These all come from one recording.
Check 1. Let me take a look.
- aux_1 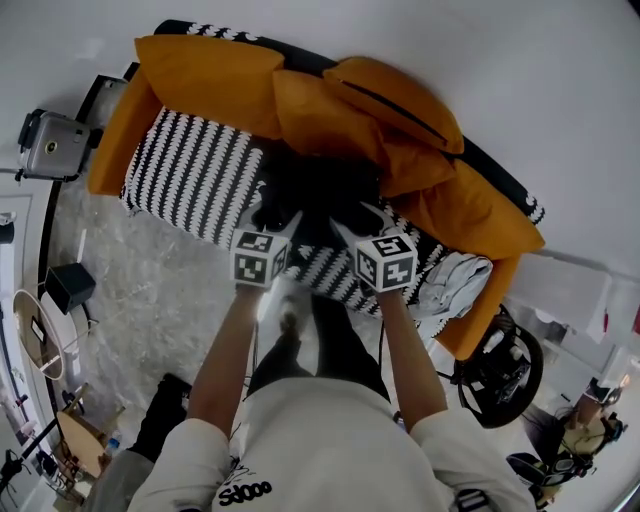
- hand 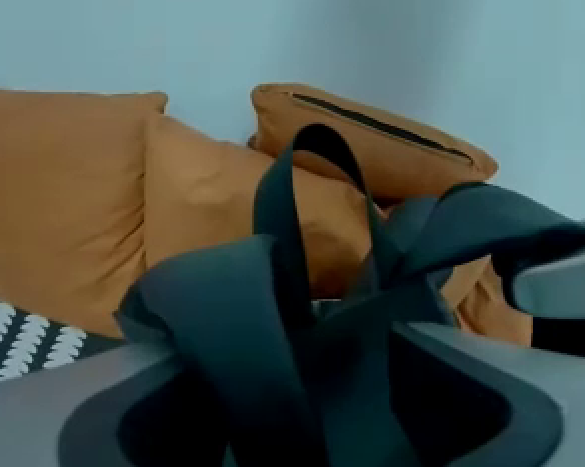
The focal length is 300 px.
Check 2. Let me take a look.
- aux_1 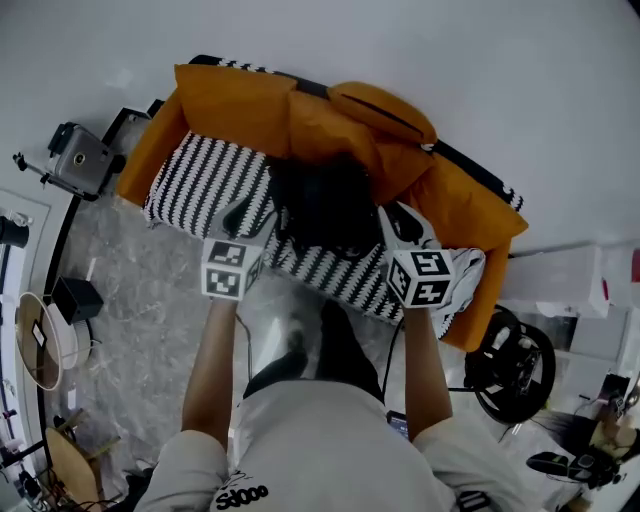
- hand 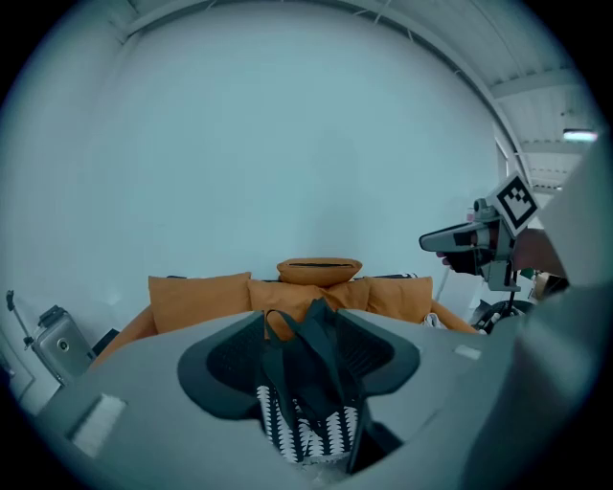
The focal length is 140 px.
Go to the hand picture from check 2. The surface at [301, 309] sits 53.9 cm from the camera.
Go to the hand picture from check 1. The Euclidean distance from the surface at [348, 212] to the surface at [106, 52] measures 46.0 cm.
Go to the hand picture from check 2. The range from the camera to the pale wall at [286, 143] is 57.2 cm.
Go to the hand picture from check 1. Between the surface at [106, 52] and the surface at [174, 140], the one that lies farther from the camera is the surface at [106, 52].
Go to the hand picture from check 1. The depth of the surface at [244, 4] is 36.7 cm.
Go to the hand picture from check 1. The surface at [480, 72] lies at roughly 40.7 cm from the camera.
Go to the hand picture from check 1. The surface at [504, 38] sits 37.0 cm from the camera.
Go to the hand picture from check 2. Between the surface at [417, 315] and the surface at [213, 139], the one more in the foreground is the surface at [213, 139].
